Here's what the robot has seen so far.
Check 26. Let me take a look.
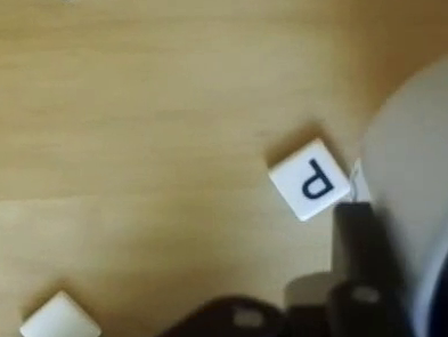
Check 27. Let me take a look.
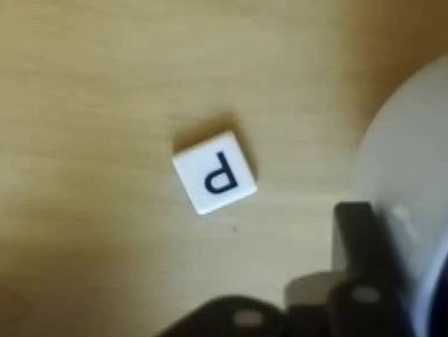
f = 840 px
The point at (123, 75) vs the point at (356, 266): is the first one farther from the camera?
Yes.
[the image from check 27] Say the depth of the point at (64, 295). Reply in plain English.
Relative to the camera, the point at (64, 295) sits at a depth of 25 cm.
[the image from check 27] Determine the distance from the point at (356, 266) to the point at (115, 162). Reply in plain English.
In the real scene, the point at (356, 266) and the point at (115, 162) are separated by 11 cm, point to point.
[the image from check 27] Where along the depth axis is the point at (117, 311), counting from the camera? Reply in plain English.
The picture puts the point at (117, 311) at a depth of 25 cm.
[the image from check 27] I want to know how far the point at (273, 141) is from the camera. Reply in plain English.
The camera's distance to the point at (273, 141) comes out to 23 cm.
